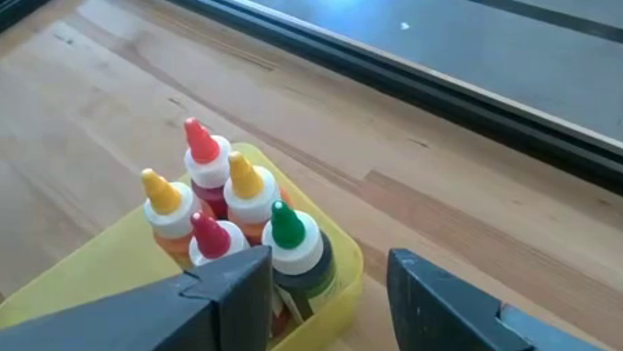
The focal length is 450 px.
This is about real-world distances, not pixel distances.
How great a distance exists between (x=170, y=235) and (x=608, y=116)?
4.930 ft

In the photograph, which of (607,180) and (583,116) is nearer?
(607,180)

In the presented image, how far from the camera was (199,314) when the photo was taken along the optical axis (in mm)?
59

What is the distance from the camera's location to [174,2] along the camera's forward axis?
528 mm

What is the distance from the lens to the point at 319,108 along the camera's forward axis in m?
0.391

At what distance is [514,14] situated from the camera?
1.708 m

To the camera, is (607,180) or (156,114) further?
(156,114)

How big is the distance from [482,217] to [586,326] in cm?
8.7

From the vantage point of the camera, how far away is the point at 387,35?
5.774 ft

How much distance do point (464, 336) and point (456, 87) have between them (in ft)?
1.052

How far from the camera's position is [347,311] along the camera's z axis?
0.260m

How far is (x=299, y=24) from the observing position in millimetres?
440

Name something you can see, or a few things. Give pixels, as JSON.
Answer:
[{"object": "yellow tray", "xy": [343, 268]}]

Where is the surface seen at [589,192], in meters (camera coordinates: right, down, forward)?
(0.186, 0.012, 0.306)

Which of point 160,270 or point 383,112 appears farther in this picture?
point 383,112

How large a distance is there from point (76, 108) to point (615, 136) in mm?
1416

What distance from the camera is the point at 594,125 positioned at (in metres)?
1.355

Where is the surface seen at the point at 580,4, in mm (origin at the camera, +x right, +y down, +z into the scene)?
(981, -622, 1682)
